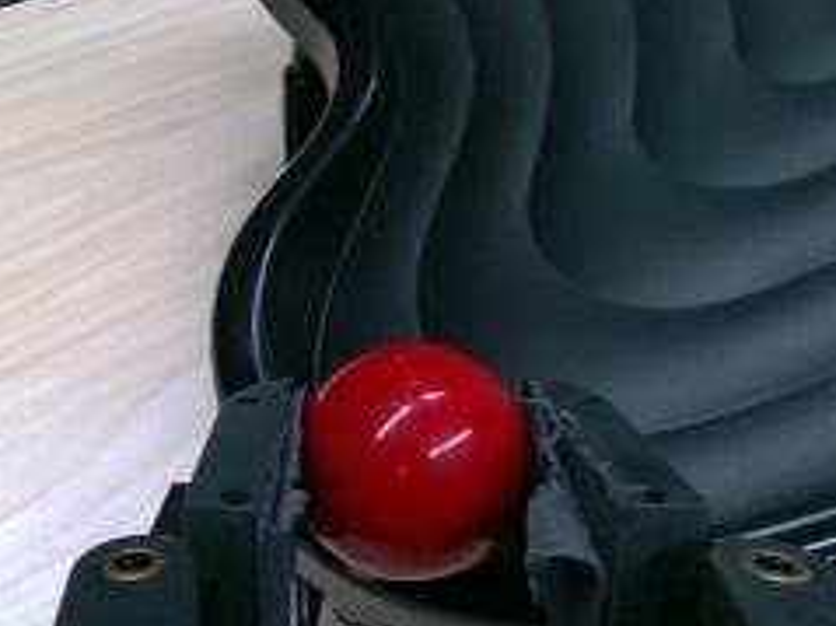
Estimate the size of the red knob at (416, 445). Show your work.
Real size ~ 2.9 cm
Edge pixels: (416, 344), (416, 578)
Apparent size = 578 - 344 = 234 px
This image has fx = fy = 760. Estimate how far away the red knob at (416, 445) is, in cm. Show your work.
Distance = focal length * real size / apparent size = 760 * 2.9 / 234 = 9.4 cm
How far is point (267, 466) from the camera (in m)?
0.081
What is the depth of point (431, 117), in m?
0.174
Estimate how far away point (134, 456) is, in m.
0.251
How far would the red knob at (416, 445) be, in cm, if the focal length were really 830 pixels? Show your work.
Distance = focal length * real size / apparent size = 830 * 2.9 / 234 = 10.3 cm
